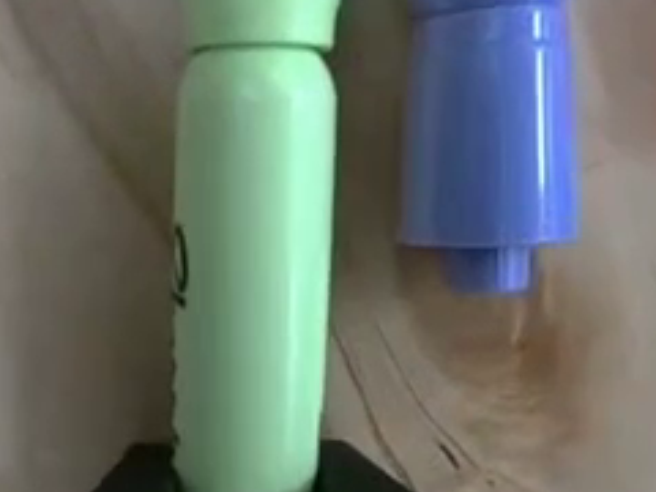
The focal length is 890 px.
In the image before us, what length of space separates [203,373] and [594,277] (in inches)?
1.47

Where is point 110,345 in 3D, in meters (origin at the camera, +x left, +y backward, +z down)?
(0.020, -0.078, 0.009)

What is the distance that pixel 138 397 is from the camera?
80mm

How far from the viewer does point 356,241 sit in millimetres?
87

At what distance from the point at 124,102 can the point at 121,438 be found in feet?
0.102

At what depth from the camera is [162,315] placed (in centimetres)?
8.0

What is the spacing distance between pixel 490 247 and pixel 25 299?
41 millimetres

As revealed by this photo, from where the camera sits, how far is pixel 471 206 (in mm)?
78

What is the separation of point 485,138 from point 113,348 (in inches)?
1.45

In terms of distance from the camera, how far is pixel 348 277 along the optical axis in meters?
0.087

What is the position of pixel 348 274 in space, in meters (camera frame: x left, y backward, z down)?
(-0.002, -0.087, 0.003)

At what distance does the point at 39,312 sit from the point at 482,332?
41 millimetres

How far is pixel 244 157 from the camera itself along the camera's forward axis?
7.7 centimetres

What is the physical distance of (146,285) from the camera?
3.10 inches

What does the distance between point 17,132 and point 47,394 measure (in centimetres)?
2.4

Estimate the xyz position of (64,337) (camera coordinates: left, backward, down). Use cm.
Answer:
(2.4, -7.7, 0.8)

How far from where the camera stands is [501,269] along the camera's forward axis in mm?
80

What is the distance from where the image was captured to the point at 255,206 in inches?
3.04
